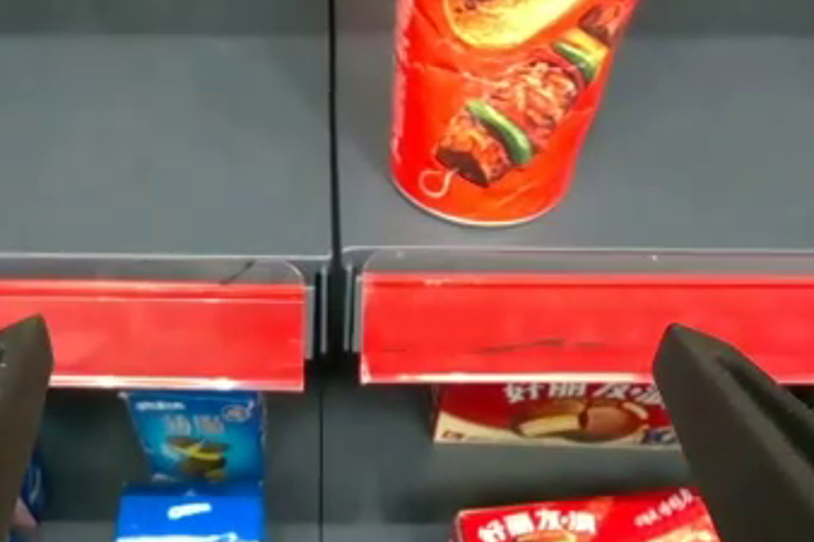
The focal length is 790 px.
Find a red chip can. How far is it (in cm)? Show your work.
Position in the image: (514, 71)
Endpoints: (393, 75), (605, 83)
Size in pixels = √((605 - 393)² + (83 - 75)²) = 212 px
Real size ≈ 6.5 cm
Distance = focal length · real size / size in pixels = 790 · 6.5 / 212 = 24.2 cm
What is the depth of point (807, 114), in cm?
31.4
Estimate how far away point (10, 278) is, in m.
0.280
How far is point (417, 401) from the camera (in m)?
0.733
